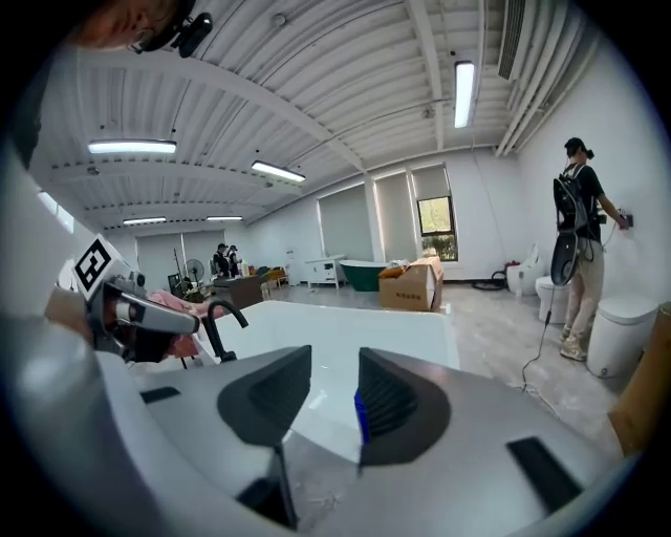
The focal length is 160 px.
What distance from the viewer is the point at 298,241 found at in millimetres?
4989

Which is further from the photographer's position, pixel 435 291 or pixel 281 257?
pixel 281 257

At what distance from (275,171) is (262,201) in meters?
2.593

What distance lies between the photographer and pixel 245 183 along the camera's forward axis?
9.595 feet

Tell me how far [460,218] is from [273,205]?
535.7 cm

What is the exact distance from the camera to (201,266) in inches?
169.42

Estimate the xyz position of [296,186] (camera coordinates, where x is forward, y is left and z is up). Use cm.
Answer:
(407.3, 115.7, 233.6)

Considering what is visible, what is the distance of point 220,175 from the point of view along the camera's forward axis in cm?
245.1

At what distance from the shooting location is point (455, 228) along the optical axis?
2.809 metres

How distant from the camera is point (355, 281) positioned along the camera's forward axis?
11.207 ft

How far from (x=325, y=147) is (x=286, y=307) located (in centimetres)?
292.2

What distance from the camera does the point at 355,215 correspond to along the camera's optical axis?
396.2 cm

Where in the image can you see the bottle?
(363,415)

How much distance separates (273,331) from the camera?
4.458 feet

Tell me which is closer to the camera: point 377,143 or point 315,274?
point 377,143

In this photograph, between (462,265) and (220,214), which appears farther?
(220,214)

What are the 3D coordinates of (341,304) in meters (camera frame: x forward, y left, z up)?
(2.794, -0.071, -0.641)

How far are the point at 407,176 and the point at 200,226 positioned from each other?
252.57 inches
